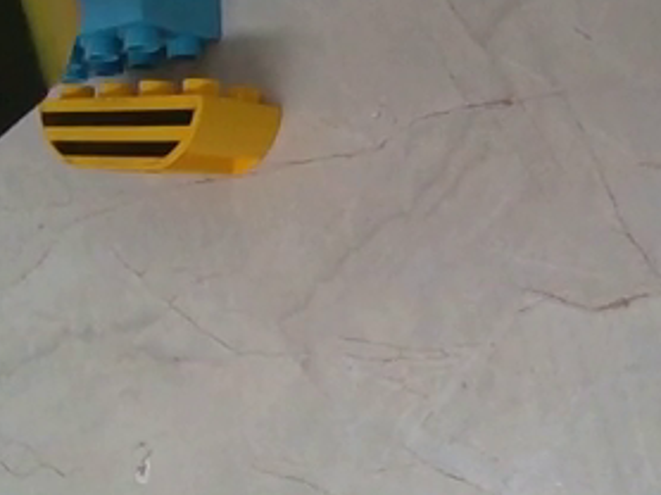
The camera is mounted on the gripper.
Range to the striped yellow lego at [196, 129]?
Answer: 23.2 cm
how long the striped yellow lego at [196, 129] in real life
Answer: 6.7 cm
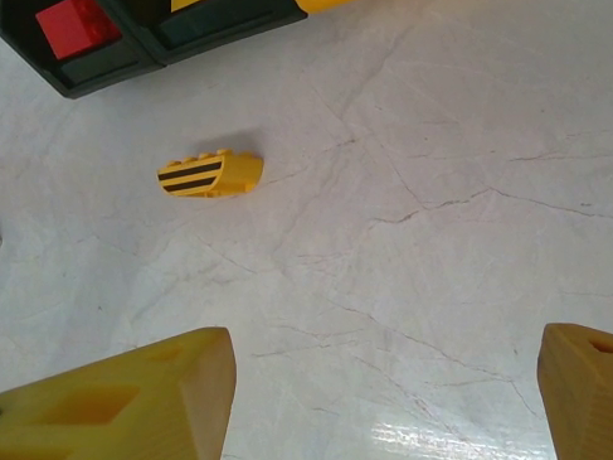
Range to the striped yellow lego at [222, 174]?
Answer: 28.3 cm
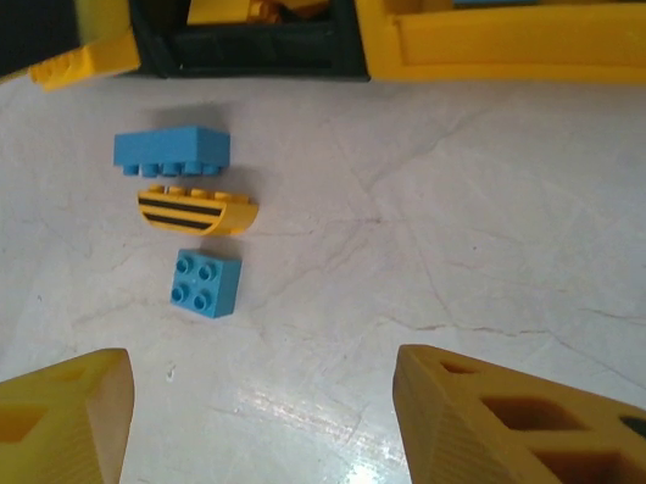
Range to the small blue square brick at [206, 279]?
Answer: 25.7 cm
